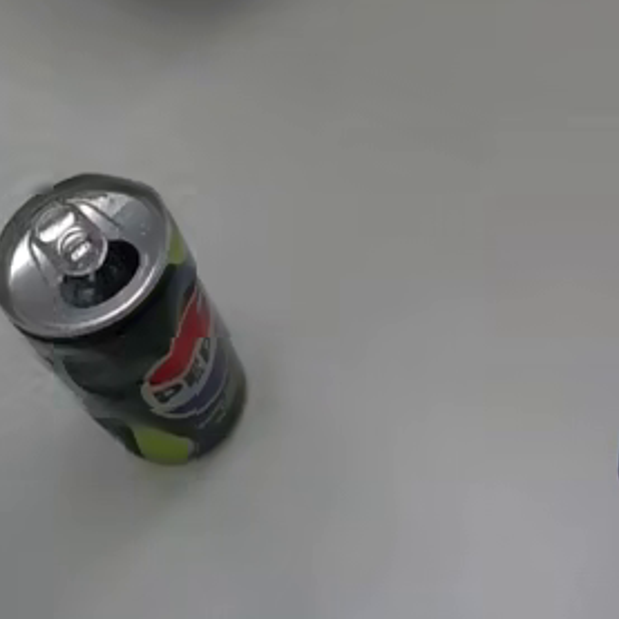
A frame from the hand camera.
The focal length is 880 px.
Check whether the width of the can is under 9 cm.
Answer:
Yes
